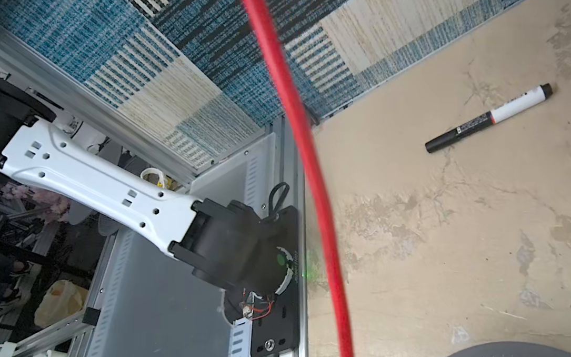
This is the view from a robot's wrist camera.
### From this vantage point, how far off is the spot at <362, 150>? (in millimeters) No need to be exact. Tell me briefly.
Maybe 514 millimeters.

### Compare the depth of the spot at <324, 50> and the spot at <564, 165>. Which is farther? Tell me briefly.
the spot at <324, 50>

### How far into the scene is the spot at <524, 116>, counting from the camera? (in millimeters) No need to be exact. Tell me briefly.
Looks like 365 millimeters.

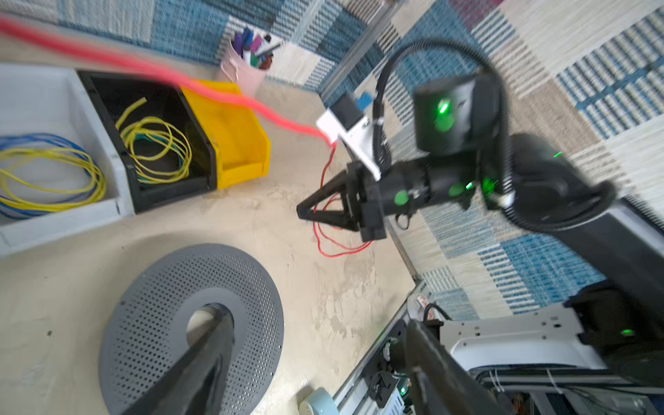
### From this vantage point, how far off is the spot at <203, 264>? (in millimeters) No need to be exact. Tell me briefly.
Maybe 306 millimeters.

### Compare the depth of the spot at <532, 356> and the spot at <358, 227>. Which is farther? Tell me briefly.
the spot at <532, 356>

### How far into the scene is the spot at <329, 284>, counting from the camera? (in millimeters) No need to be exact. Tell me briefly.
Looks like 511 millimeters.

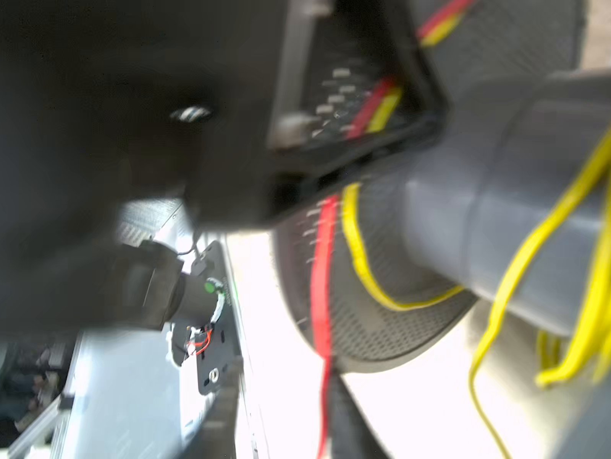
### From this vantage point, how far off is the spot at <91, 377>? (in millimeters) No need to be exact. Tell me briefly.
Maybe 505 millimeters.

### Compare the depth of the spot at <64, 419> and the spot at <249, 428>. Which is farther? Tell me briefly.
the spot at <64, 419>

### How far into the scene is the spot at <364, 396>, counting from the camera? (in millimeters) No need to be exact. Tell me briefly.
Looks like 212 millimeters.

